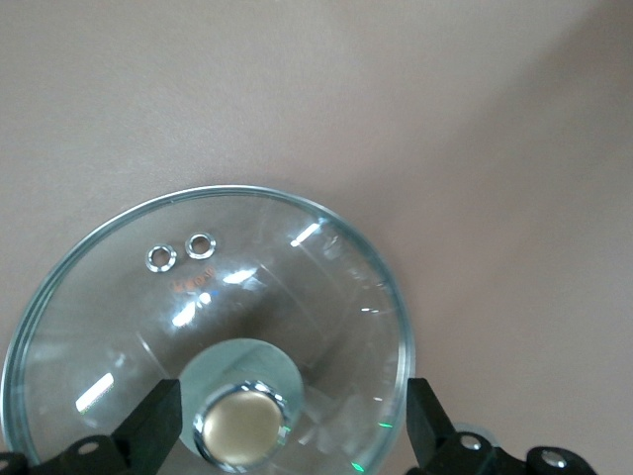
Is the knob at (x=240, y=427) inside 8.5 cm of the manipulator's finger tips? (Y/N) Y.
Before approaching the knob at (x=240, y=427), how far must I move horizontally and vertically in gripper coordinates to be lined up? 2.8 cm left, 3.0 cm down.
